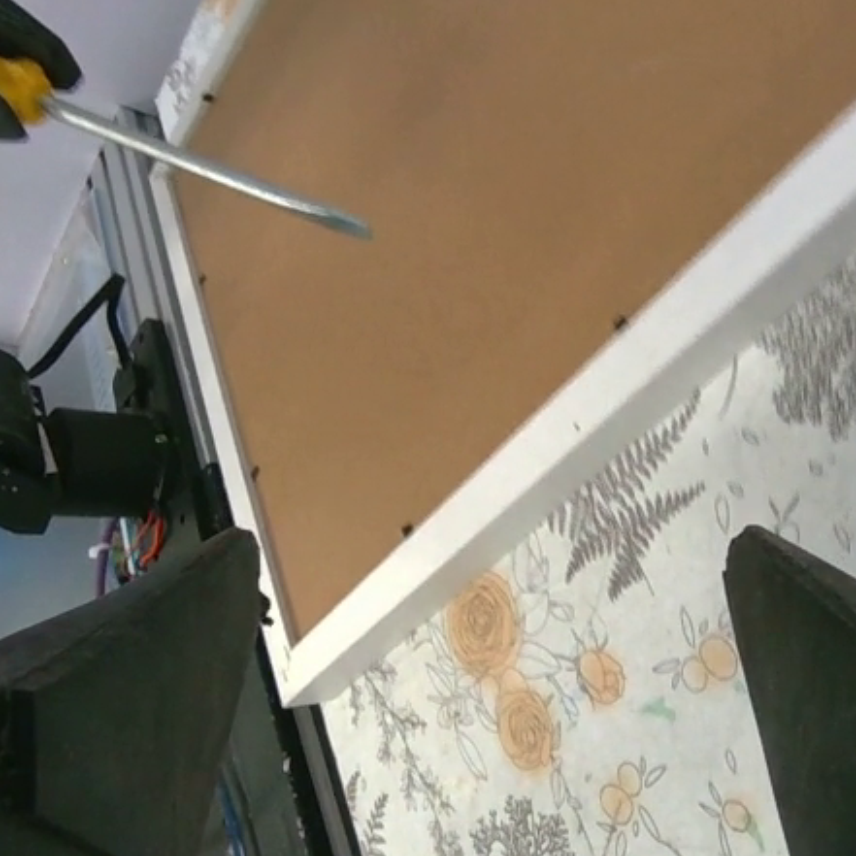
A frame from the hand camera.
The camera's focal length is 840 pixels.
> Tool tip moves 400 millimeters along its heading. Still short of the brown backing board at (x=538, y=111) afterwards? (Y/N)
N
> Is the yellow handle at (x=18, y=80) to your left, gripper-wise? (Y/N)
Y
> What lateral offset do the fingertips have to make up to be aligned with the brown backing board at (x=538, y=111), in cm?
right 1.5 centimeters
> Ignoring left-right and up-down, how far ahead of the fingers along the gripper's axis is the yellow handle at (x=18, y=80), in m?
0.126 meters
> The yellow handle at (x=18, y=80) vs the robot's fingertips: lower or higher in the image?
higher
